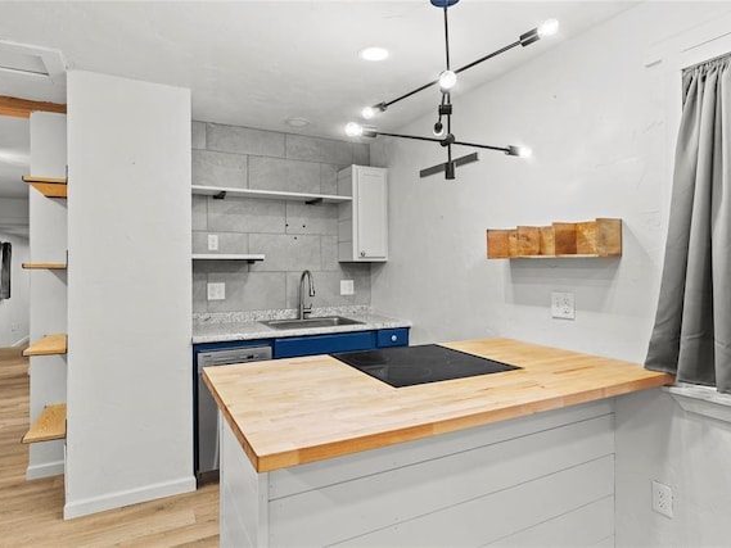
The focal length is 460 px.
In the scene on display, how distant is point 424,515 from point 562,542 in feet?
2.30

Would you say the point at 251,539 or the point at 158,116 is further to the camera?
the point at 158,116

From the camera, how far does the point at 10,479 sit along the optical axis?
2.94 metres

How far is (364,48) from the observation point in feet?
7.55

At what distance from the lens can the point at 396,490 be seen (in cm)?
147

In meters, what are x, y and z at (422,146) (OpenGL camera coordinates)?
(0.41, 0.92, -3.34)

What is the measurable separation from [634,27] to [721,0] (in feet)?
1.09

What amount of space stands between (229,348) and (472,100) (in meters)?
2.17

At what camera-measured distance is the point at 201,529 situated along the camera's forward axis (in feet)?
7.81

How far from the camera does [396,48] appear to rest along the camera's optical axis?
7.56ft

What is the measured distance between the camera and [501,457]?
1666mm

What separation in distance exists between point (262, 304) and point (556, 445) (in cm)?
243

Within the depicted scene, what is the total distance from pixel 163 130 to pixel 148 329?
117 cm

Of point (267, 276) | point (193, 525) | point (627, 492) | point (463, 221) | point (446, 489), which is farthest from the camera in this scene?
point (267, 276)

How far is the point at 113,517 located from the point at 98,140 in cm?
207

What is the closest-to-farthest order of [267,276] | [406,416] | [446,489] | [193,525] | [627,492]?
[406,416] < [446,489] < [627,492] < [193,525] < [267,276]

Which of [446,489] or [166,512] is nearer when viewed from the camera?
[446,489]

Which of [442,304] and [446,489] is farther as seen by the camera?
[442,304]

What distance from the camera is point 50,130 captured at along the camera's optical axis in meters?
2.93

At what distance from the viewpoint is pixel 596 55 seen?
2.12 metres

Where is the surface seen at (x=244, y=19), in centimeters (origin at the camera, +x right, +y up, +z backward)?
(-53, 112, -202)

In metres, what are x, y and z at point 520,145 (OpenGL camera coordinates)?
(0.84, 0.70, -2.50)

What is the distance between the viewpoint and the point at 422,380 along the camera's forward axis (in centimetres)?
168
